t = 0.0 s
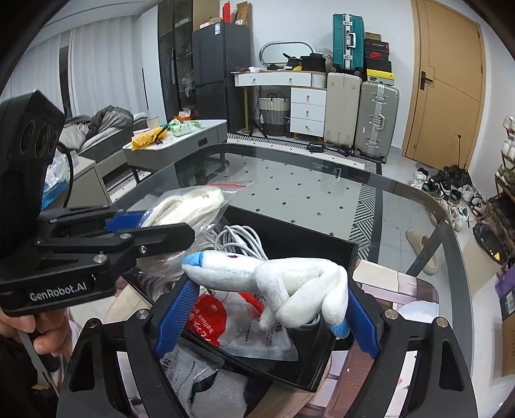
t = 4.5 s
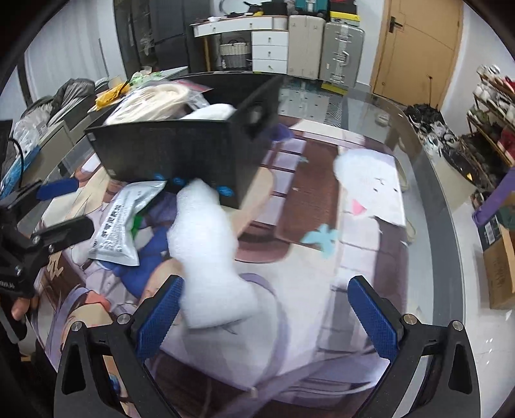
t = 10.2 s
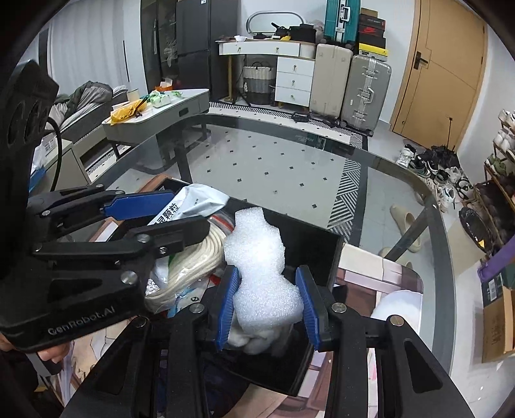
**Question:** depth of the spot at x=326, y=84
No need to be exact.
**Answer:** Approximately 1360 millimetres

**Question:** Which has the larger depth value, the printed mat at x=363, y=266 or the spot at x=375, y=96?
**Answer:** The spot at x=375, y=96

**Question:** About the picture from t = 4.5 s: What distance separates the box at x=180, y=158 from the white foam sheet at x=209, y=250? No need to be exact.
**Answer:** Approximately 66 millimetres

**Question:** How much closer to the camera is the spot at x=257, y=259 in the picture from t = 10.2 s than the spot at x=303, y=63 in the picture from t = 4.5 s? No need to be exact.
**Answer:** 1214 millimetres

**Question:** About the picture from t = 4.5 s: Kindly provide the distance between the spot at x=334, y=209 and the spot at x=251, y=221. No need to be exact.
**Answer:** Approximately 67 millimetres

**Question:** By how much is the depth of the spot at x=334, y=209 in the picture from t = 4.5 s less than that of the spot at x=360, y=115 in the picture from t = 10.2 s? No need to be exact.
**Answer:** 1246 millimetres

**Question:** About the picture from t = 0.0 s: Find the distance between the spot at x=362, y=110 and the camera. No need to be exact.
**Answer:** Approximately 1363 millimetres

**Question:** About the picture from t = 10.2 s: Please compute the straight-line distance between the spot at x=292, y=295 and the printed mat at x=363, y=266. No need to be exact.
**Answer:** Approximately 148 millimetres

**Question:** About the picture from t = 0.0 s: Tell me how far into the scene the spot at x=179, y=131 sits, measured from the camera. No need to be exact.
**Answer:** Approximately 995 millimetres

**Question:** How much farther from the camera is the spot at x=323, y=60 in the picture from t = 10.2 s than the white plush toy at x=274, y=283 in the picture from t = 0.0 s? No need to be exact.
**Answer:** 1094 millimetres

